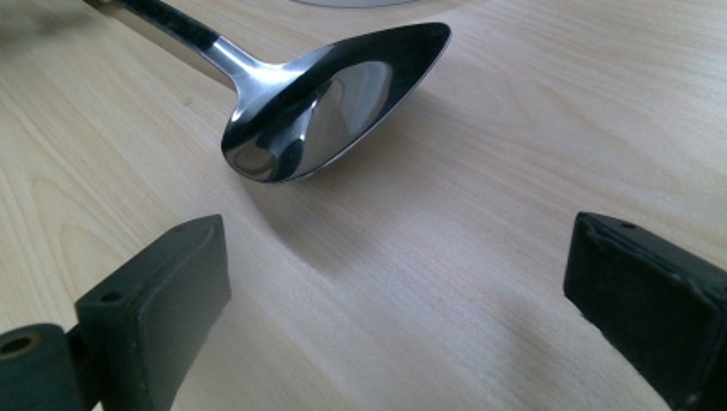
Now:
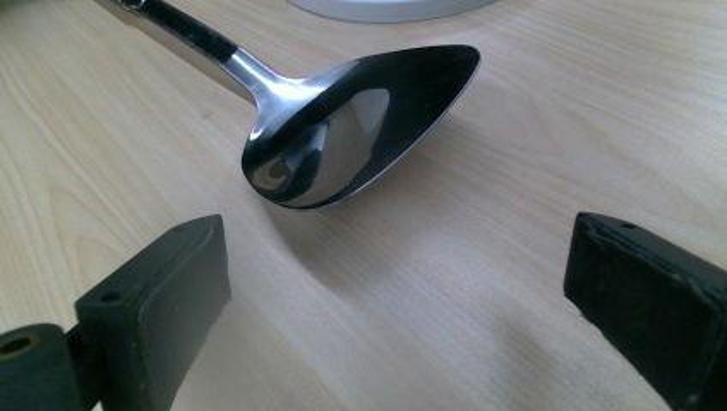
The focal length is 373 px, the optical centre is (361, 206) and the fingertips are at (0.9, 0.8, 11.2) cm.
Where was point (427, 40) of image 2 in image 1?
[404, 22]
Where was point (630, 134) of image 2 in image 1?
[601, 107]
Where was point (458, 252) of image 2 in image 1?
[435, 225]
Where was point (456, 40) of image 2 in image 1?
[432, 20]
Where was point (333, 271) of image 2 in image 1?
[313, 247]
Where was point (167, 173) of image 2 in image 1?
[149, 160]
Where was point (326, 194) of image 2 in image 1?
[303, 171]
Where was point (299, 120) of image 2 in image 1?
[279, 103]
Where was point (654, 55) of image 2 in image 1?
[625, 30]
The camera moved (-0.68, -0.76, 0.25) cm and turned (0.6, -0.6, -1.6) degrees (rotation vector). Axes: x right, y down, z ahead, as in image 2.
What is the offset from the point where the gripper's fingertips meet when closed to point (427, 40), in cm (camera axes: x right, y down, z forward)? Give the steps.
In image 1: (404, 22)
Lens distortion: small
With the camera's turn undone = (404, 22) rotated by (-0.6, 0.6, 1.6) degrees = (413, 28)
Shift in x = 413 − 427 = -14 px
Pixels from centre = 413 − 361 = 52 px
Depth = (focal length × move right − pixels from centre × move ahead) / shift = (373 × (-0.68) − 52 × 0.25) / (-14) = (-253.64 − 13) / (-14) = -266.64 / (-14) = 19.0 cm
Right of the camera = (x − centre x) × depth / focal length = (427 − 361) × 19.0 / 373 = 3.4 cm
Down from the camera = (y − centre y) × depth / focal length = (40 − 206) × 19.0 / 373 = -8.5 cm
Offset = (right, down, depth) − fingertips = (3.4, -8.5, 19.0) − (0.9, 0.8, 11.2) = (2.5, -9.3, 7.8) cm
Between the fingers? no
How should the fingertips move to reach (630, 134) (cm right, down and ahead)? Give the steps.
In image 1: (601, 107)
Lens distortion: small
With the camera's turn undone = (601, 107) rotated by (-0.6, 0.6, 1.6) degrees = (609, 117)
Shift in x = 609 − 630 = -21 px
Pixels from centre = 609 − 361 = 248 px
Depth = (focal length × move right − pixels from centre × move ahead) / shift = (373 × (-0.68) − 248 × 0.25) / (-21) = (-253.64 − 62) / (-21) = -315.64 / (-21) = 15.0 cm
Right of the camera = (x − centre x) × depth / focal length = (630 − 361) × 15.0 / 373 = 10.8 cm
Down from the camera = (y − centre y) × depth / focal length = (134 − 206) × 15.0 / 373 = -2.9 cm
Offset = (right, down, depth) − fingertips = (10.8, -2.9, 15.0) − (0.9, 0.8, 11.2) = (9.9, -3.7, 3.8) cm
Between the fingers? no
